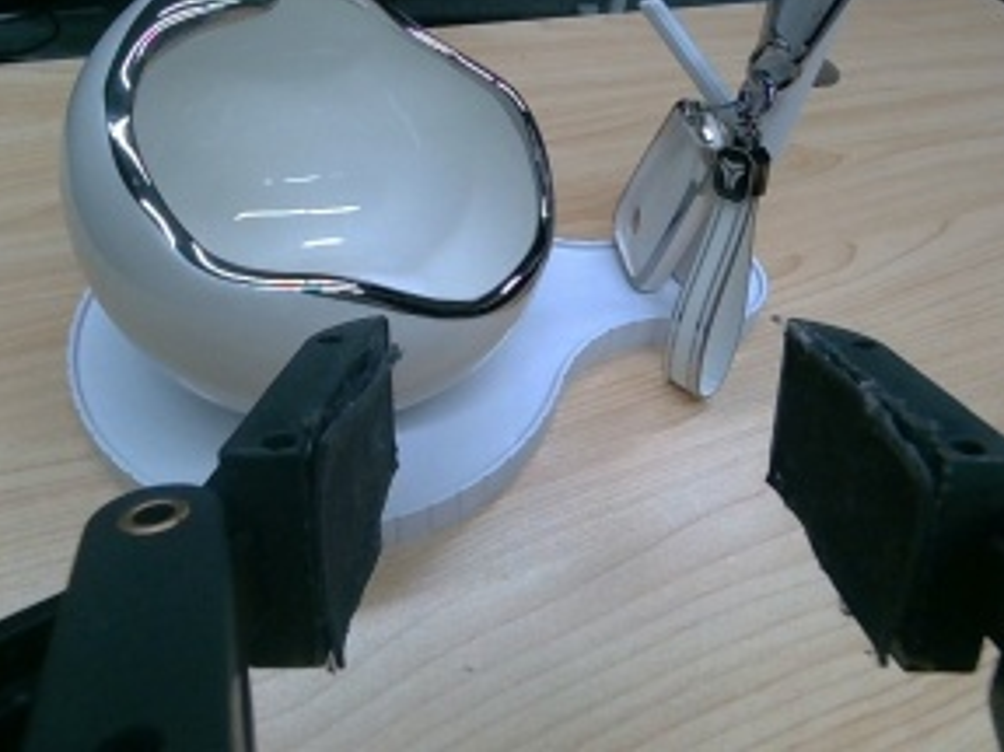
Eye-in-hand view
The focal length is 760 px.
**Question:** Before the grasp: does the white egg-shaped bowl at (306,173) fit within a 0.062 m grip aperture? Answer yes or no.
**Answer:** no

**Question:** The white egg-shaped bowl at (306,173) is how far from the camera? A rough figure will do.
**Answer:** The depth is 26 cm.

